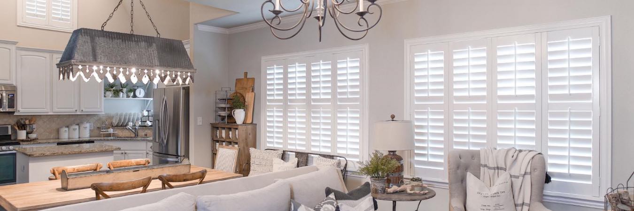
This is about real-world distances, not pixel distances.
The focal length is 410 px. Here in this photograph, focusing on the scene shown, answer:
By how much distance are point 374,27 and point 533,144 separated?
180 centimetres

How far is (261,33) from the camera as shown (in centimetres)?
520

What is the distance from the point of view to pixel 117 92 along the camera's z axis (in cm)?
675

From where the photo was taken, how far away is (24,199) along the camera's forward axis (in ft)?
8.76

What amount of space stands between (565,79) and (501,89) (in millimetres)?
457

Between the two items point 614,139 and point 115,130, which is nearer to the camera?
point 614,139

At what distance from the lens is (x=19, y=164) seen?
4676mm

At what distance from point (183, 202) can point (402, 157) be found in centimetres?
231

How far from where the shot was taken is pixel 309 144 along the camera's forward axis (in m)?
4.66

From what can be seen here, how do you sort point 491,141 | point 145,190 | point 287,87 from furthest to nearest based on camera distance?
point 287,87 → point 491,141 → point 145,190

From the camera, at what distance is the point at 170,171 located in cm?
349

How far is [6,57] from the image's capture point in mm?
5262

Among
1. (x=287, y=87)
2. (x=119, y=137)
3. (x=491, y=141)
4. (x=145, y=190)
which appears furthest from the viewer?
(x=119, y=137)

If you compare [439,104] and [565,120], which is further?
[439,104]

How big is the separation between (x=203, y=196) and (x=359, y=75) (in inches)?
97.3

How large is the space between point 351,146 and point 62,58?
2.72 m

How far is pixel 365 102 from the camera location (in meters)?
4.18

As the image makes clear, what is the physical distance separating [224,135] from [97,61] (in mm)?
2393

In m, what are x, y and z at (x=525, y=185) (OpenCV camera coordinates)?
(1.53, 0.59, 2.99)

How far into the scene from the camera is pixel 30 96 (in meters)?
5.58

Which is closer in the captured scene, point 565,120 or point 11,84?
point 565,120

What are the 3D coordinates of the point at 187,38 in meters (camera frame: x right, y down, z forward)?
(-2.22, -1.16, 6.99)

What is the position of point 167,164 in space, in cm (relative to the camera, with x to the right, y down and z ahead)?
(-132, 52, 360)
